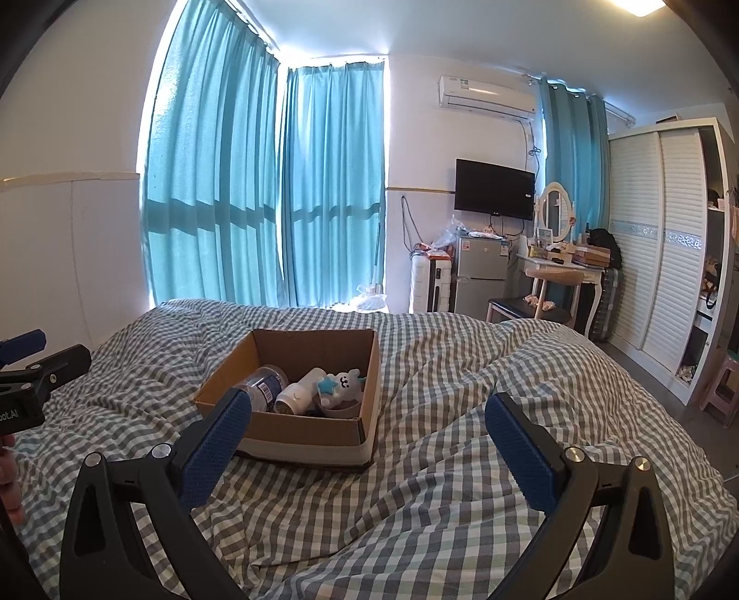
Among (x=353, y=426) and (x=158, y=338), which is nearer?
(x=353, y=426)

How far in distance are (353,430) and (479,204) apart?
229.2 centimetres

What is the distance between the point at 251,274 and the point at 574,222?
9.084ft

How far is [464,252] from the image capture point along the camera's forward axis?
1.95 metres

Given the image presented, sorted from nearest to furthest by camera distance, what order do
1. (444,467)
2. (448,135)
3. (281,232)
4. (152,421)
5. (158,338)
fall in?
(444,467) < (152,421) < (158,338) < (448,135) < (281,232)

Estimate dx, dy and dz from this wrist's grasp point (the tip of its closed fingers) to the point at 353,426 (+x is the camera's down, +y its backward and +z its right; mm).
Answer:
(85, -151, -18)

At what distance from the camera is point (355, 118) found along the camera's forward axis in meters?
2.12

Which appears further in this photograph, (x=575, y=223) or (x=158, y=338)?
(x=575, y=223)

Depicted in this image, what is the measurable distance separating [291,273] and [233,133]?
137.5 centimetres

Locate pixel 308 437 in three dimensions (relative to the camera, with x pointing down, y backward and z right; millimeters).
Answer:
(143, -293, -68)

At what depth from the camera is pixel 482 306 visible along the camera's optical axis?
205.0 cm

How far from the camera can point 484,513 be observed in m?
0.17

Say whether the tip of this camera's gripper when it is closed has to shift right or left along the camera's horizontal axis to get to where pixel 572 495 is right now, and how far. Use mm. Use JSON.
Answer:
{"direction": "right", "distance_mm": 50}

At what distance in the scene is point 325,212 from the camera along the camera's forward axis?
240.0 centimetres

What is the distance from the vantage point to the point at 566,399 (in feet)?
1.05

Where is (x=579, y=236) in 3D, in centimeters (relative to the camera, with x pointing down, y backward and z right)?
(-69.1, -208.5, 198.0)

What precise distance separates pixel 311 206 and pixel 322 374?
2242 mm

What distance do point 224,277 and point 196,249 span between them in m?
0.34

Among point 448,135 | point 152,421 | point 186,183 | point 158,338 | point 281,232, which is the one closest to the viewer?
point 152,421

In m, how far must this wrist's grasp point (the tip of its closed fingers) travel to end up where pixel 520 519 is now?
0.17

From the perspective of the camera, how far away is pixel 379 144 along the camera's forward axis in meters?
2.20

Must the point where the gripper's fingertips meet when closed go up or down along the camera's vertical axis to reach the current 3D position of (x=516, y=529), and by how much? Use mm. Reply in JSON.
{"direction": "down", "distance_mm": 129}

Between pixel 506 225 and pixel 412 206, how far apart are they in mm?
846

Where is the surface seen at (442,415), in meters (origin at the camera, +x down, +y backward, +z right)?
(0.154, -0.388, 0.107)

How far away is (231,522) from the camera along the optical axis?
0.22 metres

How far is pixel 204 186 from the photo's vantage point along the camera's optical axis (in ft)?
4.10

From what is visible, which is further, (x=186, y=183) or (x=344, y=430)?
(x=186, y=183)
